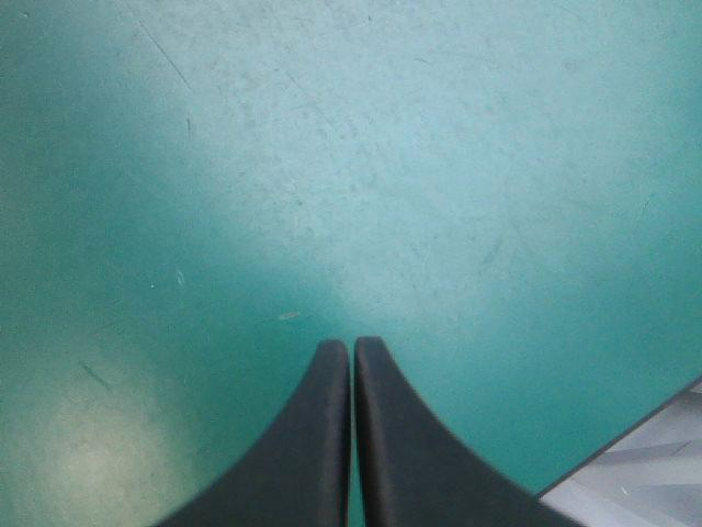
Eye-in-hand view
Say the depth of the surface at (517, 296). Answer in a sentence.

The surface at (517, 296) has a depth from the camera of 25.3 cm.

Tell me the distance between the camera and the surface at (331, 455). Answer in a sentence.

From where the picture was taken, the surface at (331, 455) is about 7.5 cm away.

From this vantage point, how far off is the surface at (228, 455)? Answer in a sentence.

The photo places the surface at (228, 455) at a depth of 23.7 cm.

